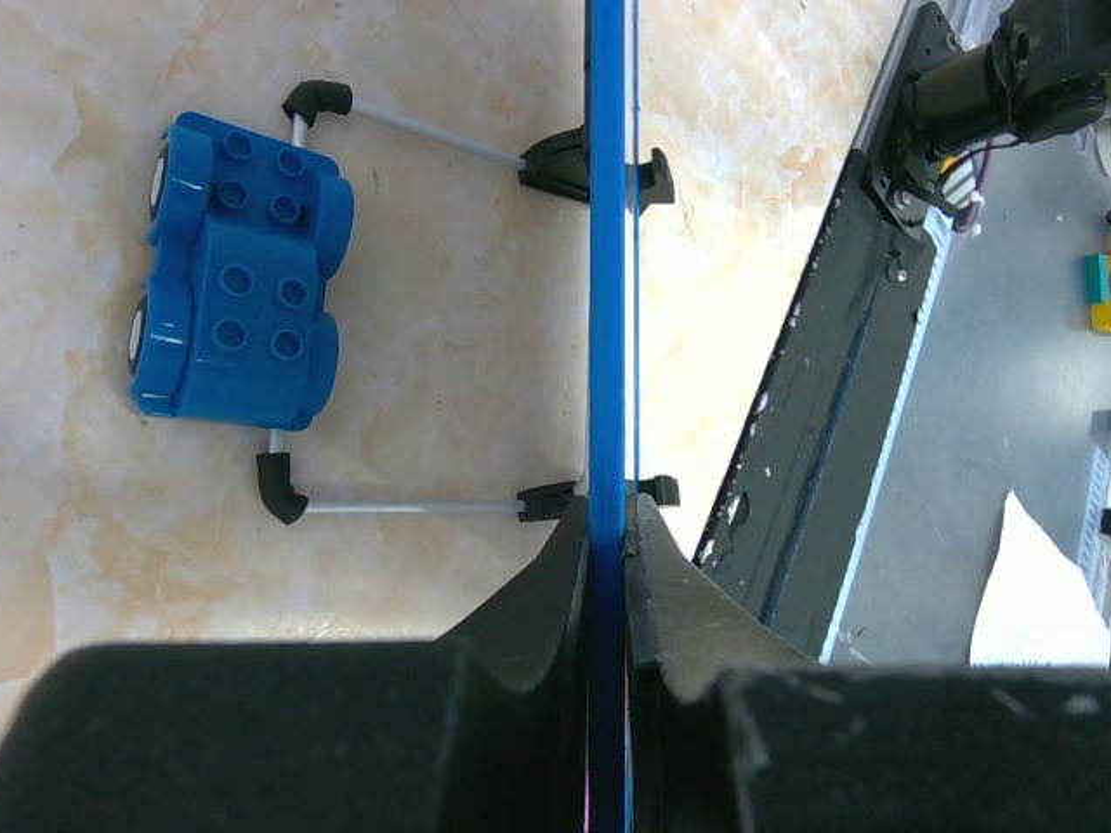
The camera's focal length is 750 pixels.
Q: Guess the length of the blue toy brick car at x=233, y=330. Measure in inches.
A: 3.6 inches
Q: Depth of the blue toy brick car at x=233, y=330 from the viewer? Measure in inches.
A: 8.5 inches
